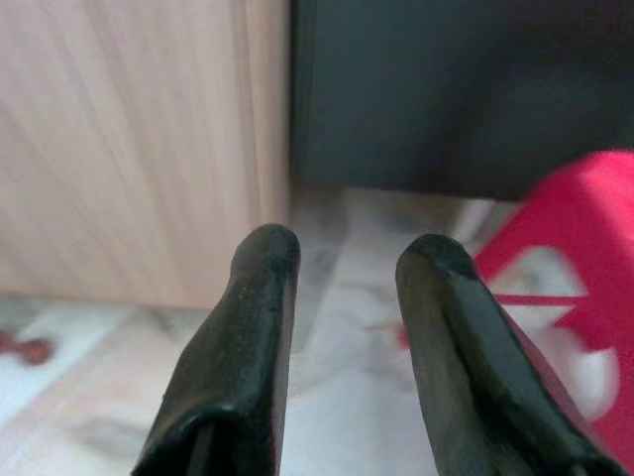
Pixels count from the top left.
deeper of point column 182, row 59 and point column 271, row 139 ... point column 271, row 139
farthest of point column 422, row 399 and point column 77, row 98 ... point column 77, row 98
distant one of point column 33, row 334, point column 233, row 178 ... point column 33, row 334
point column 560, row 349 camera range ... 28 inches
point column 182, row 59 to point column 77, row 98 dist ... 4 inches
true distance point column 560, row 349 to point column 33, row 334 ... 36 inches
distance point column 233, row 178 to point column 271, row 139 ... 3 inches
